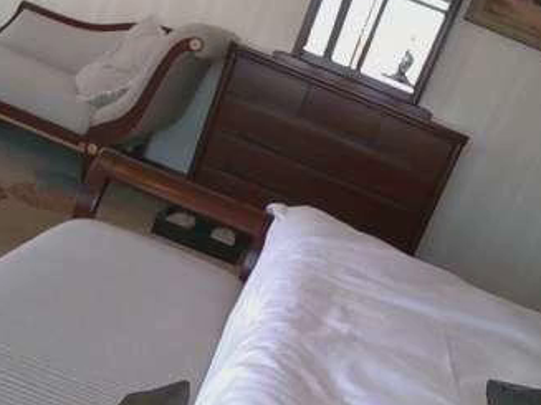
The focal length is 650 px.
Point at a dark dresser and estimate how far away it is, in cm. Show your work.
Pixel: (292, 136)
Opposite edges: (211, 110), (441, 188)
Span in pixels = sqrt((441 - 211)^2 + (188 - 110)^2) = 243 px
Actual span: about 113.4 cm
Depth = focal length * actual span / span in pixels = 650 * 113.4 / 243 = 303.3 cm
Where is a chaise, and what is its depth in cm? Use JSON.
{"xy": [12, 75], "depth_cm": 286.7}
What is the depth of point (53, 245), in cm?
134.1
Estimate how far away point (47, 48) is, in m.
3.345
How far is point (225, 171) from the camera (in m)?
3.112
